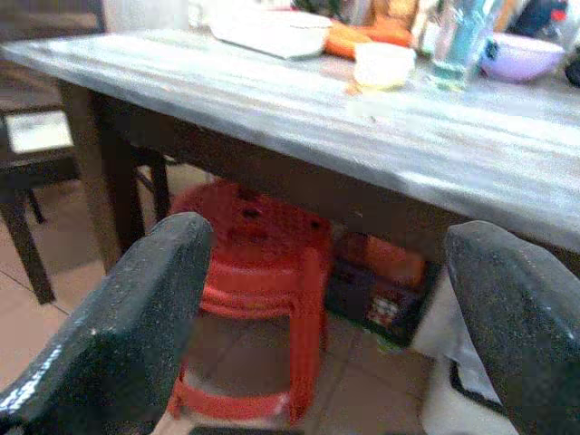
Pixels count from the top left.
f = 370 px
Measured from the camera, the spot at pixel (245, 39) is 62.5 centimetres away.
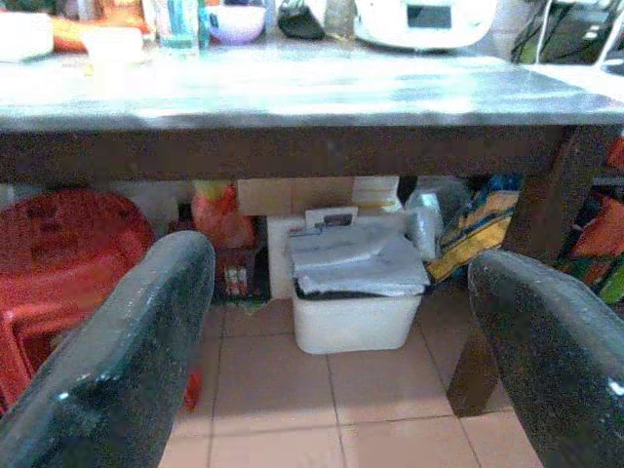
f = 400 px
Measured from the camera, the spot at pixel (223, 327) is 110.3 centimetres away.
